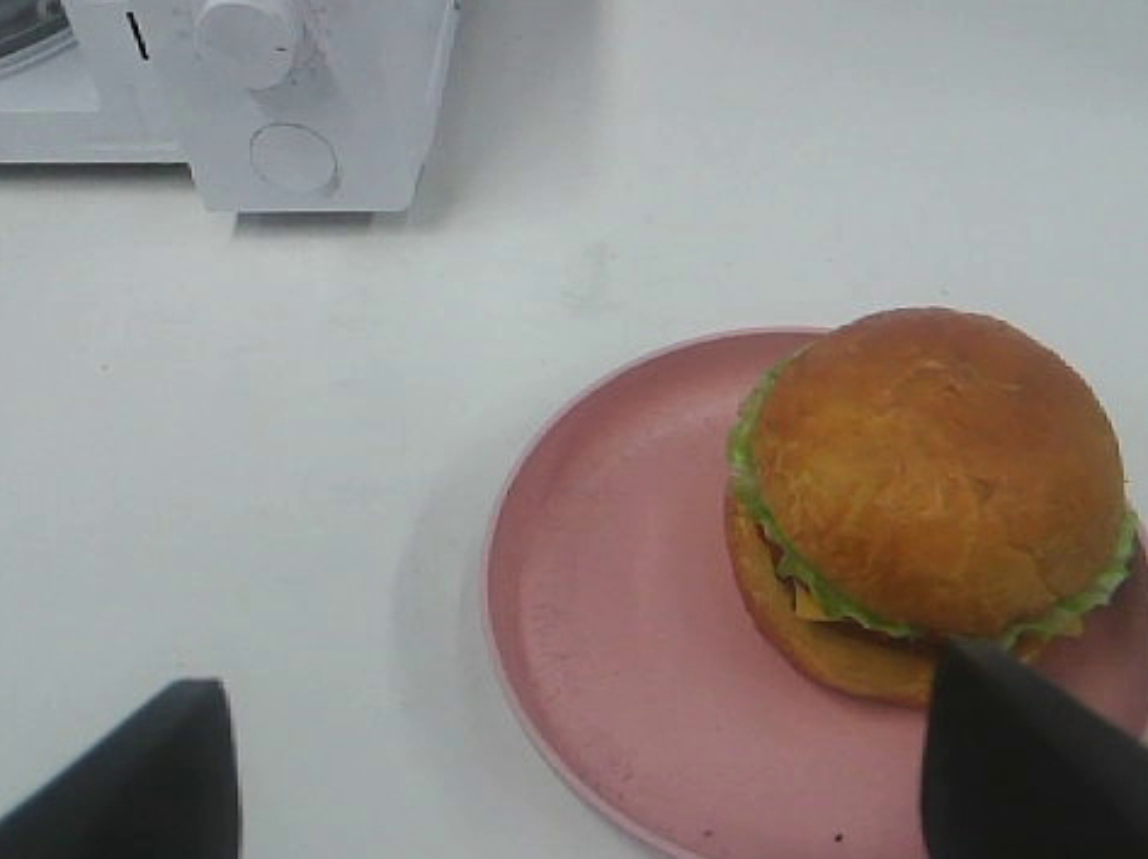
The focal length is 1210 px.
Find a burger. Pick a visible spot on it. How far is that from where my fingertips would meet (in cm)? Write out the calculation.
Where the fingertips would meet: pixel (563, 744), depth ≈ 12.0 cm
Burger: pixel (925, 503), depth ≈ 32.4 cm
Ahead = object depth - fingertip depth = 32.4 - 12.0 = 20.4 cm
Right of the fingertips ≈ 9.7 cm
Down from the fingertips ≈ -1.1 cm
Total distance = √(ahead² + right² + down²) = √(20.4² + 9.7² + (-1.1)²) = 22.6 cm
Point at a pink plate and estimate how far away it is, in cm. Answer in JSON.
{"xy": [610, 624], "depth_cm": 40.8}
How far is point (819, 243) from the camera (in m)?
0.529
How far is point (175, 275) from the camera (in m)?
0.538
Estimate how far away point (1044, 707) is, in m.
0.101
